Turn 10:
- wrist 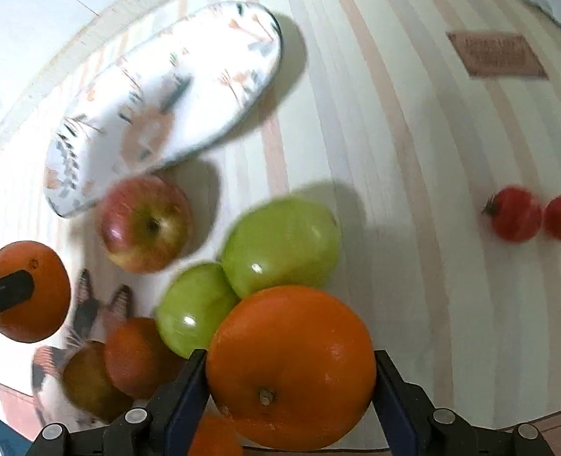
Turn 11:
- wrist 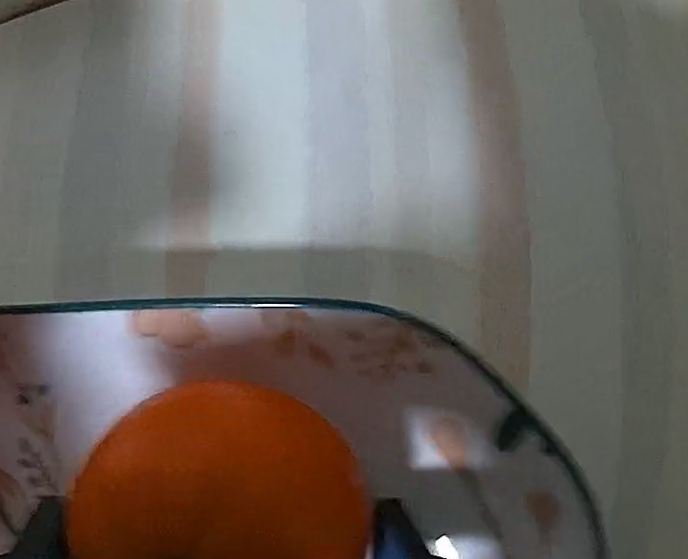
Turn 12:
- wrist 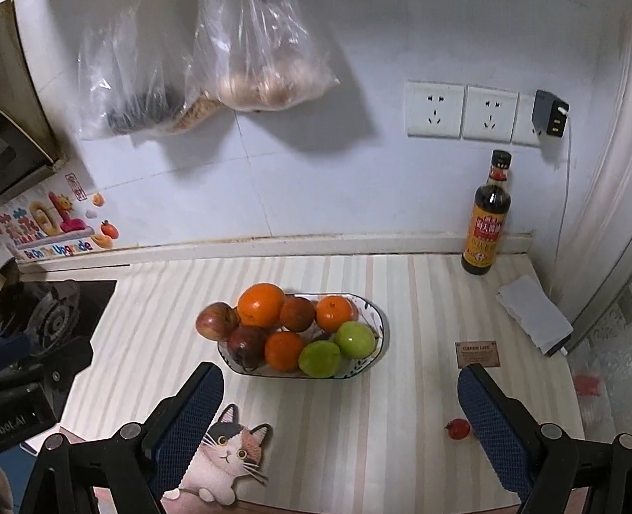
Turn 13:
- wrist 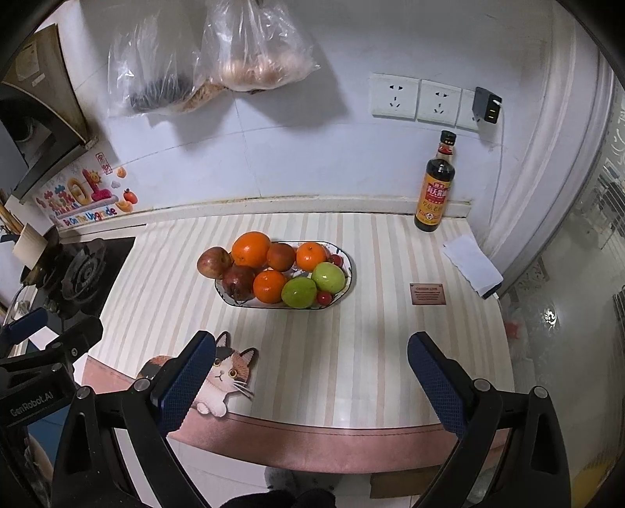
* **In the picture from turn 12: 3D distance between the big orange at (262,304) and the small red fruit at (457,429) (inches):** 14
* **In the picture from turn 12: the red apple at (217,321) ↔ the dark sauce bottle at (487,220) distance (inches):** 18
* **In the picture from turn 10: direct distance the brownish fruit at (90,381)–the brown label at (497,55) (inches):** 15
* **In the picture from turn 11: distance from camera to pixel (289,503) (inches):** 3
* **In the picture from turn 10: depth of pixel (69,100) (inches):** 13
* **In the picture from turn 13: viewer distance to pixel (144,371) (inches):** 15
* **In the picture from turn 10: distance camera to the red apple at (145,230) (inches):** 6
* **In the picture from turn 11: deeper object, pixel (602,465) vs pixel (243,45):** pixel (243,45)
